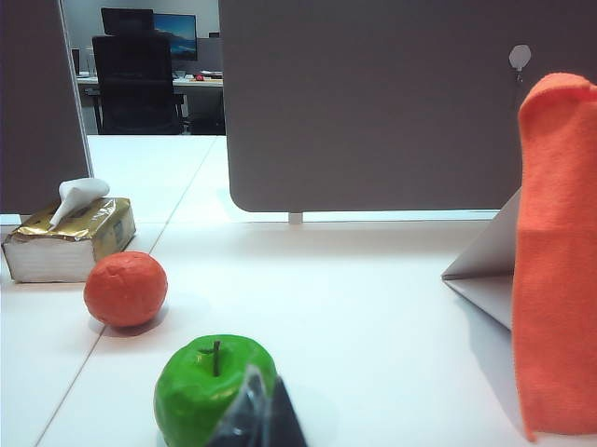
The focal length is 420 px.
distance camera the tissue box @ 70,240
Give it in centimetres. Tell me briefly.
Around 47.7 cm.

How far apart are the green apple @ 216,386 and the black chair @ 138,84 in real space, point to point (centimetres)? Tell me briefly.
289.8 cm

Please give distance of pixel 204,362 from the tissue box @ 70,240. Give it in centimetres. Tell me briefly.
Somewhere around 29.0 cm.

quick q: pixel 209,146 farther from cam than pixel 300,115? True or false?
True.

